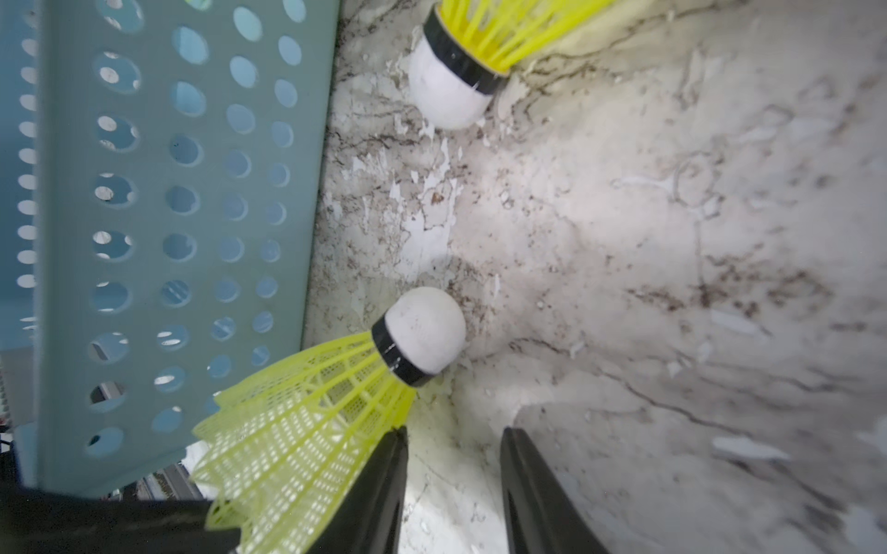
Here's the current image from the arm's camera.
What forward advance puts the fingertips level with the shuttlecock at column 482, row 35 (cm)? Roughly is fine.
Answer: Something like 4 cm.
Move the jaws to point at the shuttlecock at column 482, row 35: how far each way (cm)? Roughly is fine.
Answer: You'd go 1 cm to the right and 10 cm up.
